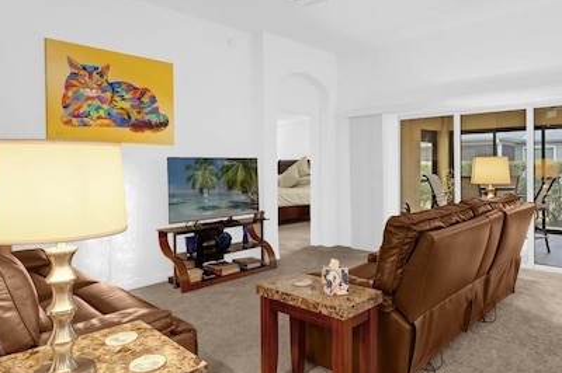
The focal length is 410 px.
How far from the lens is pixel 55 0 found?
395cm

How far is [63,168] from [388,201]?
5171mm

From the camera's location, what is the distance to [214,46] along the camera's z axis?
16.6ft

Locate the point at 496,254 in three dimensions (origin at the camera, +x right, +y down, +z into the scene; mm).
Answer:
(1616, 507, 2950)

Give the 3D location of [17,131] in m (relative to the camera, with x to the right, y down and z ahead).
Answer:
(-2.22, -0.48, 3.80)

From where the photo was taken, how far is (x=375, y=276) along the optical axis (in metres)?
2.18

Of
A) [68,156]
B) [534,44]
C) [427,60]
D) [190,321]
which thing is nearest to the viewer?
[68,156]

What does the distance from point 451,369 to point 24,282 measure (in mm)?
2243

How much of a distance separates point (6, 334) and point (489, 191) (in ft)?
13.6

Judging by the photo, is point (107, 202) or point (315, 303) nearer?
point (107, 202)

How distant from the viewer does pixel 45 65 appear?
391 centimetres

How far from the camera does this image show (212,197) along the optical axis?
190 inches

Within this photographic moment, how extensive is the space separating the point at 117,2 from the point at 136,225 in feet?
7.42

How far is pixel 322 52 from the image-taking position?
6077 millimetres

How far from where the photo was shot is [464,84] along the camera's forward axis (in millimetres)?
4895

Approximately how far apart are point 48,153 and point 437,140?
5215mm

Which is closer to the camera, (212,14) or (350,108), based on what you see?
(212,14)

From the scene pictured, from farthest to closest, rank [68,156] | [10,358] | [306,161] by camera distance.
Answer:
[306,161]
[10,358]
[68,156]

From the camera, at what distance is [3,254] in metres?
1.77

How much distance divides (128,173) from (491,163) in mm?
3703

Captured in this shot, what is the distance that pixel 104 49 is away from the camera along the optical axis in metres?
4.23

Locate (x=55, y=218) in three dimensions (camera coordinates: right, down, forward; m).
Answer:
(-0.56, 0.08, 1.12)

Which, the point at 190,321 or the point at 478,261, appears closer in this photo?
the point at 478,261
